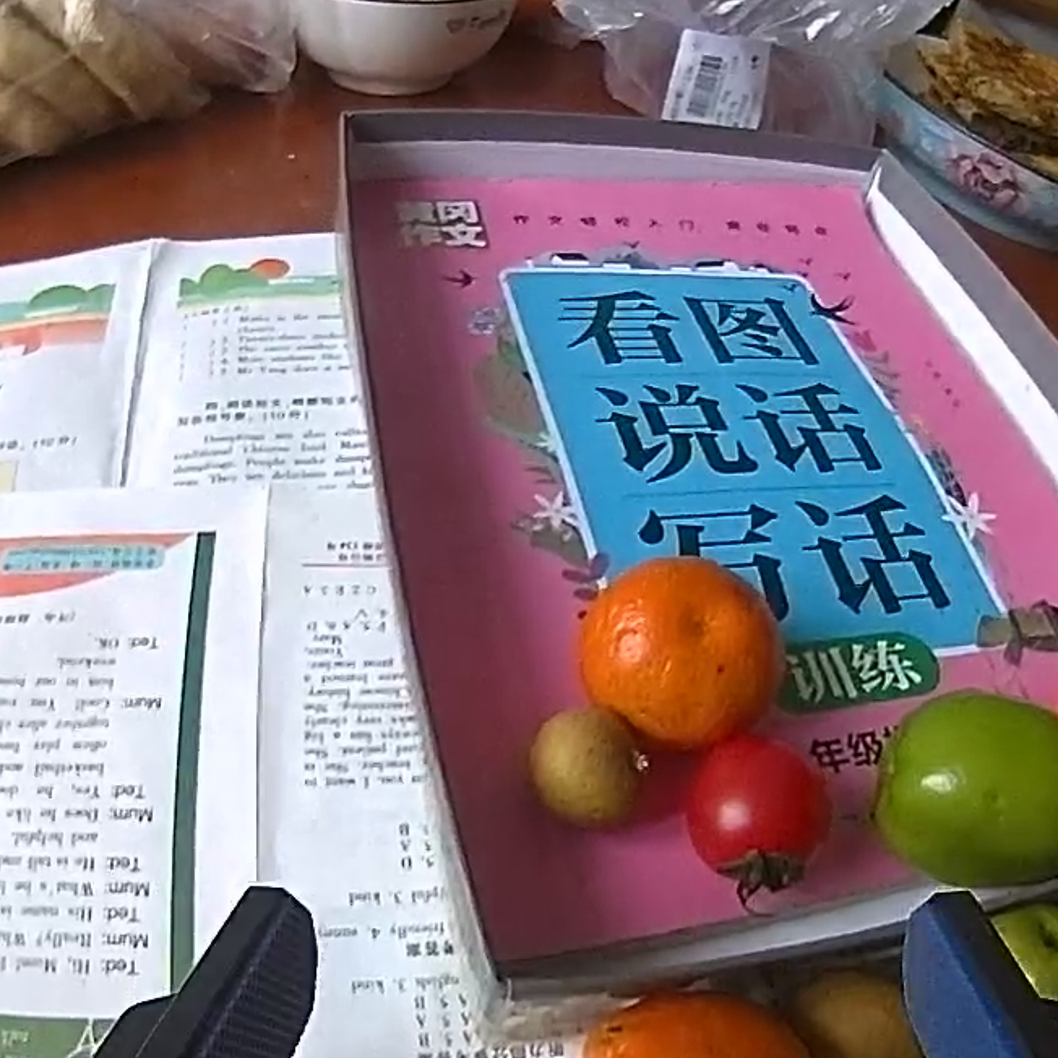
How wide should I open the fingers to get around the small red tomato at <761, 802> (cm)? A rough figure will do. Approximately 3 centimetres
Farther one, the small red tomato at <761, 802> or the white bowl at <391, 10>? The white bowl
